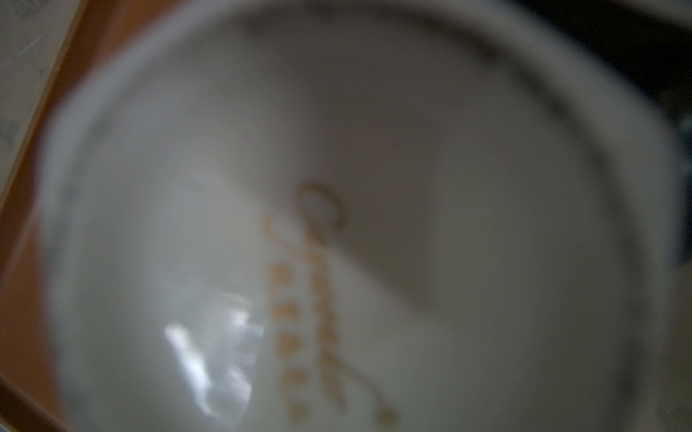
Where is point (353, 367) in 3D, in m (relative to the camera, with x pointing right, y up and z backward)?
(0.006, -0.077, -0.130)

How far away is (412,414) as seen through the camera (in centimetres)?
12.1

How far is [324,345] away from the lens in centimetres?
13.2

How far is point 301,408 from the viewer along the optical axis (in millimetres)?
61

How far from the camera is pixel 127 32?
131 millimetres

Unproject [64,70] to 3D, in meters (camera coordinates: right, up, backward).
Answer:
(-0.146, 0.070, -0.128)

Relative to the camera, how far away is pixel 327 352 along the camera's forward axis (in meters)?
0.132

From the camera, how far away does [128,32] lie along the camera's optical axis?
13.1 cm

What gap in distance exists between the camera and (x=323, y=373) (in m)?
0.133

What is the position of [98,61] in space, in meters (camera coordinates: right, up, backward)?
(-0.135, 0.079, -0.134)

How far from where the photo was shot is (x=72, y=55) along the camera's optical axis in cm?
12.7

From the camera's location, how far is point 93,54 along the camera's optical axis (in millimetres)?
132
